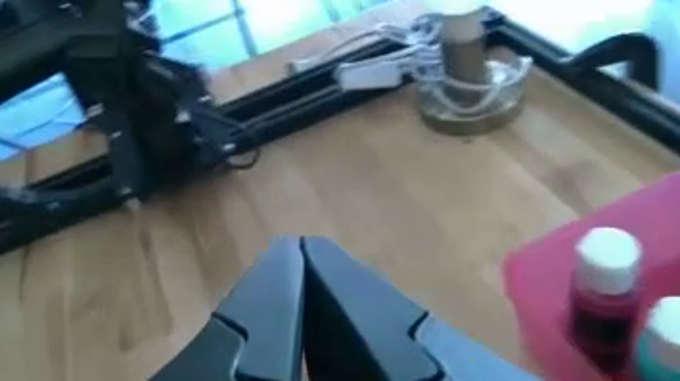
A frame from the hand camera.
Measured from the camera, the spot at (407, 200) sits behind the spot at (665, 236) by 10.5 cm.
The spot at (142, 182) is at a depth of 59.2 cm.
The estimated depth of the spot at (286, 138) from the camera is 62.6 cm.
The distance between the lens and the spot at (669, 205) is 40.6 cm.
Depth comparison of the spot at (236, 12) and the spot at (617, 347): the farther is the spot at (236, 12).
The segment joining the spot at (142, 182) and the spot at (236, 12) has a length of 250.6 cm.
